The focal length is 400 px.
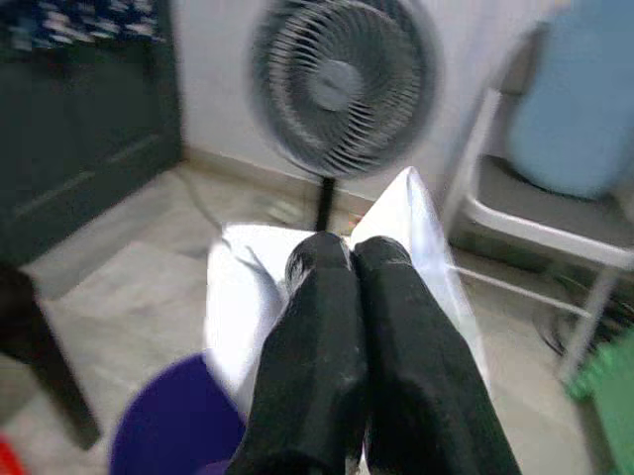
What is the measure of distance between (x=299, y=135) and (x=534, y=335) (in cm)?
88.2

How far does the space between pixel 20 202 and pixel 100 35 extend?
1.507ft

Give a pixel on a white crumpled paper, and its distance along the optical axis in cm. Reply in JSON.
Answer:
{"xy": [243, 298], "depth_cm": 11.0}

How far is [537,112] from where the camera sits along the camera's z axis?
2.997ft

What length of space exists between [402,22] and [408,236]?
43.3 centimetres

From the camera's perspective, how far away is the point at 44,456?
757 millimetres

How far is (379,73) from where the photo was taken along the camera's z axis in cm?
50.1

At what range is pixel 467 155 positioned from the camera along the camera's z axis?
1007 millimetres

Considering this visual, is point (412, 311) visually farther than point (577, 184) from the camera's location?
No

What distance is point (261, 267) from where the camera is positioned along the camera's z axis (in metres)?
0.113

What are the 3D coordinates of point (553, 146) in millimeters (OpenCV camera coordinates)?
(535, -199, 906)

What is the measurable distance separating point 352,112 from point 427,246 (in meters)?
0.427

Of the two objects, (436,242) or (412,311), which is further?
(436,242)

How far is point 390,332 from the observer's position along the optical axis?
63 mm

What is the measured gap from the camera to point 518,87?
3.147 feet

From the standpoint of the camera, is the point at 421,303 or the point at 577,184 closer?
the point at 421,303

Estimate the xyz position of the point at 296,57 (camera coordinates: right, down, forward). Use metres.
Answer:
(-0.026, -0.227, 0.514)

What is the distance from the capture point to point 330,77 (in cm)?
50.5
